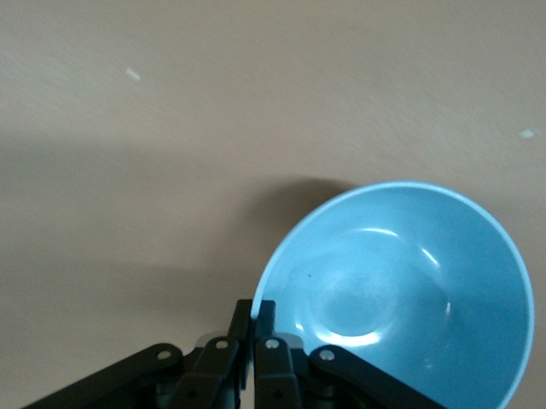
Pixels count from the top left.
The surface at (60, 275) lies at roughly 196 millimetres from the camera.
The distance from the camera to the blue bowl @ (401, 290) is 188 millimetres.
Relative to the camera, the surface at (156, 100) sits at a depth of 183 millimetres.
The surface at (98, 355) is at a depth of 207 millimetres.
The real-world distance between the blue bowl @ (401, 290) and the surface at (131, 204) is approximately 163 millimetres.
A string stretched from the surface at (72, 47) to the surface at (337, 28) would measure 144 millimetres.
